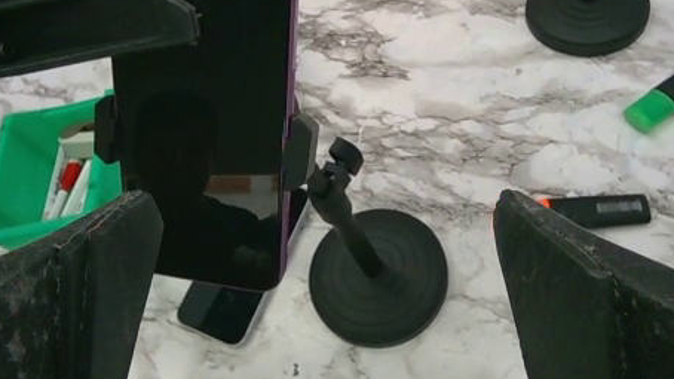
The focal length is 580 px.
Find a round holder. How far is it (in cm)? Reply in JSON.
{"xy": [382, 311], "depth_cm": 44.5}
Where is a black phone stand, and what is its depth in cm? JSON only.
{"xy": [587, 9], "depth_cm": 54.5}
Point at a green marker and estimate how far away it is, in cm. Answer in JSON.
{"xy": [659, 103], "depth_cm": 48.0}
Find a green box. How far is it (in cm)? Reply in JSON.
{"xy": [9, 210], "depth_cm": 54.1}
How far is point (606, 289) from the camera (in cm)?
8.5
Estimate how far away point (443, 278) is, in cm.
45.1
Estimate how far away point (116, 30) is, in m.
0.209
